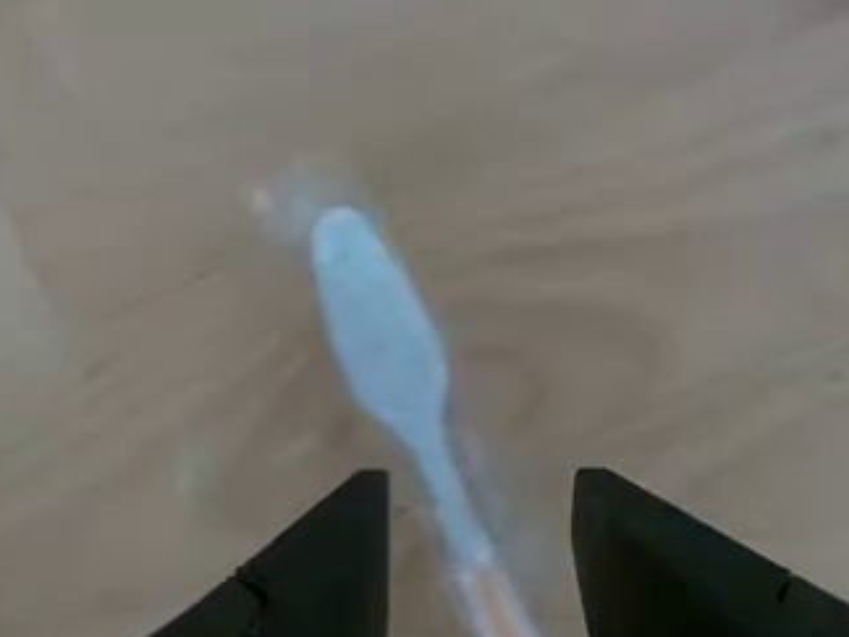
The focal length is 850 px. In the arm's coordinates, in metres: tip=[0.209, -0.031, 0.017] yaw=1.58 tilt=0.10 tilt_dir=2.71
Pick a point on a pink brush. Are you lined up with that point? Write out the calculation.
Pink brush: pixel (407, 405)
Spot straight below the gripper: (454, 420)
Error right in the image ~ -0.008 m
Error up in the image ~ 0.002 m
Image right, in the arm's axes = (cos(yaw), sin(yaw)) = (cos(1.58), sin(1.58)) = (-0.009, 1.000)
Image up, in the arm's axes = (-sin(yaw), cos(yaw)) = (-1.000, -0.009)
Move = error right * image right + error up * image up = -0.008 * (-0.009, 1.000) + 0.002 * (-1.000, -0.009) = (-0.002, -0.008) m
Goal = tip + move = (0.209, -0.031) + (-0.002, -0.008) = (0.207, -0.039) m
Distance to move = sqrt((-0.002)**2 + (-0.008)**2) = 0.008 m
Lined up (within 0.02 m)? 0.008 < 0.02, so yes
